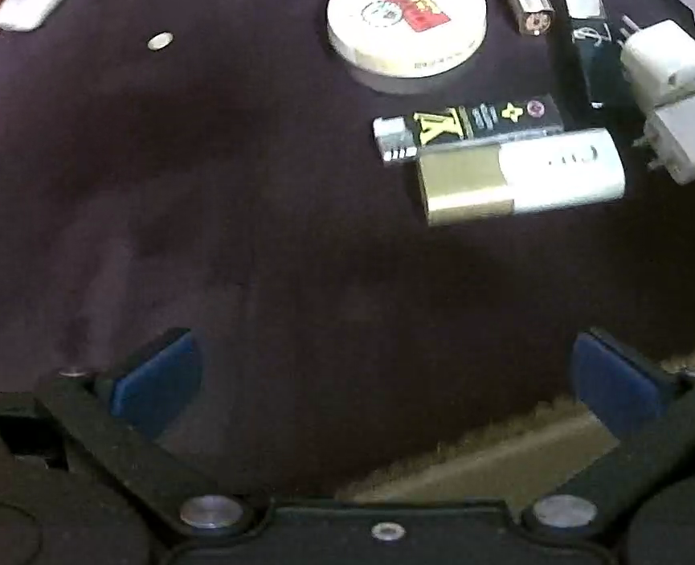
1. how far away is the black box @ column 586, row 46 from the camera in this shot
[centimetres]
Approximately 24.0 centimetres.
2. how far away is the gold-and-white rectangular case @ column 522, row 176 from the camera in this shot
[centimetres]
Approximately 21.8 centimetres.
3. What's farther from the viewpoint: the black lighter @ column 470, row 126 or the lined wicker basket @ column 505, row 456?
The black lighter.
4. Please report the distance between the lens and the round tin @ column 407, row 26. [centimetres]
Approximately 24.6 centimetres.
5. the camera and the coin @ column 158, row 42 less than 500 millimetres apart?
Yes.
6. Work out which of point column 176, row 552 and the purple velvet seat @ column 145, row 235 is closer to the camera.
Point column 176, row 552.
